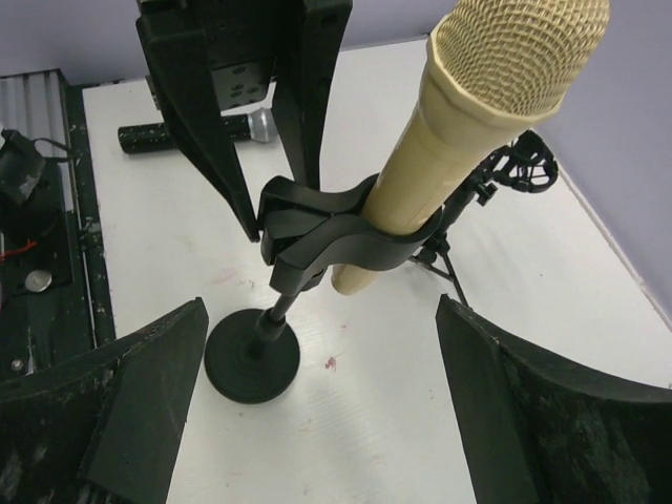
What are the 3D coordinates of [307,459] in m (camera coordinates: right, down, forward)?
(-0.035, 0.225, 0.451)

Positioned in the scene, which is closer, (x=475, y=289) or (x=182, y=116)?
(x=182, y=116)

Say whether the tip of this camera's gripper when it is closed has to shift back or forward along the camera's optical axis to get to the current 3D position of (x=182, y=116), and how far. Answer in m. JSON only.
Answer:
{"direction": "forward", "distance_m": 0.022}

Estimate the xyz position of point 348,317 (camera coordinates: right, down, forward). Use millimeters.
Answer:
(12, 81, 531)

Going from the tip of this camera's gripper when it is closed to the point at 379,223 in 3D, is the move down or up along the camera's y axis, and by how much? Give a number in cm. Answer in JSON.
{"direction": "up", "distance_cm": 3.5}

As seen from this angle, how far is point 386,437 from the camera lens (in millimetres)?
470

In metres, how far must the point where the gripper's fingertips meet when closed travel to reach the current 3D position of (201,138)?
0.096

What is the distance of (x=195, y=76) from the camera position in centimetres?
16.0

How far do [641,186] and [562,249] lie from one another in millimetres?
136

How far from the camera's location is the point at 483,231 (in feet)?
2.016

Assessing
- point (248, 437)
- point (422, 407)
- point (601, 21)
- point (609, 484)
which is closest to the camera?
point (609, 484)

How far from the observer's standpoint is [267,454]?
449mm

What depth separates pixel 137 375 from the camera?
97mm

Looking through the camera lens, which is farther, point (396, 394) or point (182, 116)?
point (396, 394)

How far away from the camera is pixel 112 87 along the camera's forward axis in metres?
0.665

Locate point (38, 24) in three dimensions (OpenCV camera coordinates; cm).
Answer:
(-44.2, -33.8, 60.0)

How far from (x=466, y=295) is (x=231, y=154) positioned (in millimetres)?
444

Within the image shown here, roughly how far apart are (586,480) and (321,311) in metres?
0.473

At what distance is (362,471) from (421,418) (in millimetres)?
91

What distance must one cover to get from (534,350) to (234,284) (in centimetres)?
47.5

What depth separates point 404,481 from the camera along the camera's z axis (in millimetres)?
451

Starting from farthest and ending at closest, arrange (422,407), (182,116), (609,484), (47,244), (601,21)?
1. (47,244)
2. (422,407)
3. (182,116)
4. (601,21)
5. (609,484)

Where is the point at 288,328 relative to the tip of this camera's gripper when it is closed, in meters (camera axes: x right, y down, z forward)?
(-0.056, 0.071, 0.356)

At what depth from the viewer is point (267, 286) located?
1.765ft

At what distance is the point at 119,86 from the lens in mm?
667

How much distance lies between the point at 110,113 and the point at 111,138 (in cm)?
5.0

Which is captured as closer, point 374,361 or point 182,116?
point 182,116
